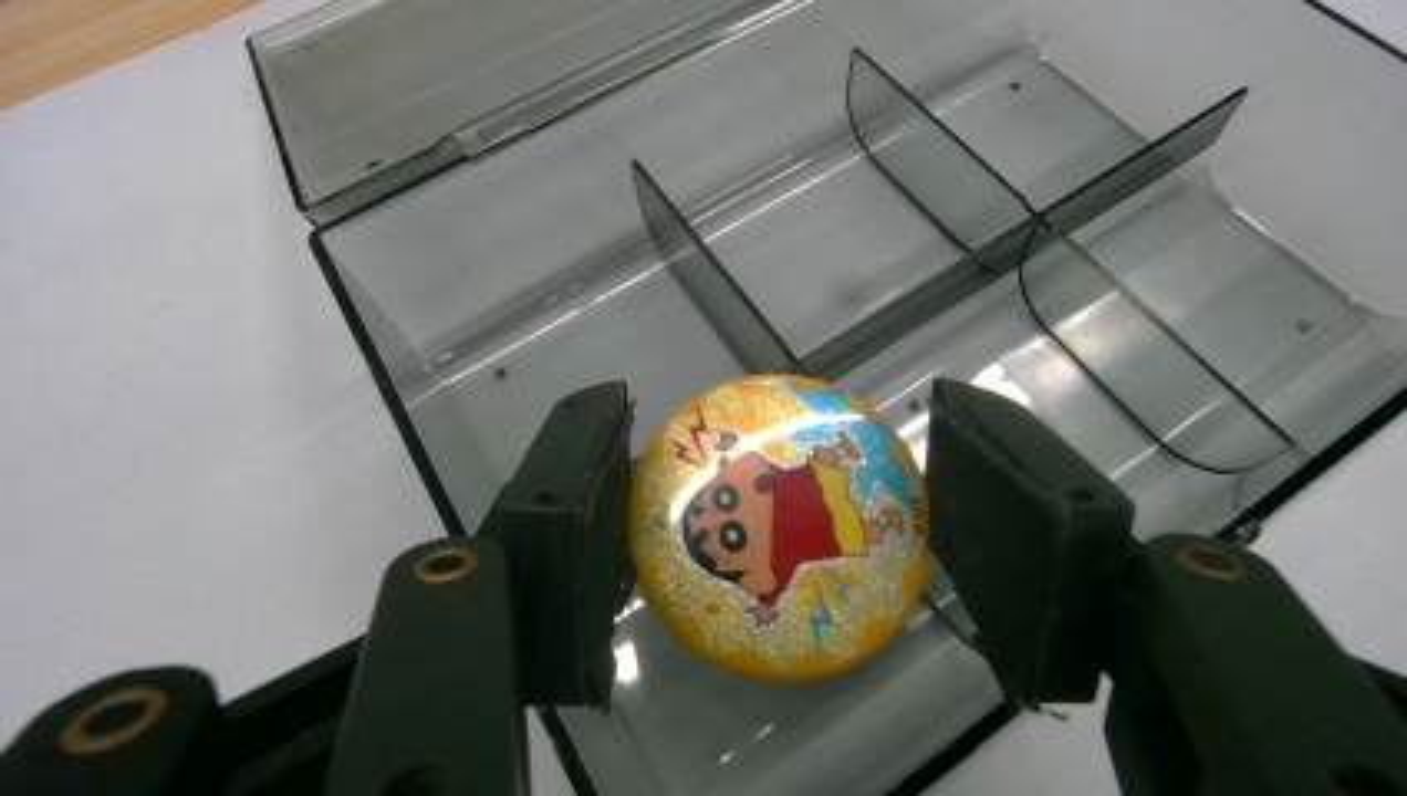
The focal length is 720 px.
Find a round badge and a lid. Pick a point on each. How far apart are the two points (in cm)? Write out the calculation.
Round badge: pixel (778, 499), depth ~ 8.7 cm
Lid: pixel (406, 81), depth ~ 20.1 cm
Gap across the image ~ 13.7 cm
Depth gap = 20.1 - 8.7 = 11.4 cm
Straight-line distance = sqrt(gap across the image**2 + depth gap**2) = sqrt(13.7**2 + 11.4**2) = 17.8 cm
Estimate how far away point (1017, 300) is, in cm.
15.8
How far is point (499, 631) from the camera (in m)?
0.06
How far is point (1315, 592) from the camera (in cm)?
13.3
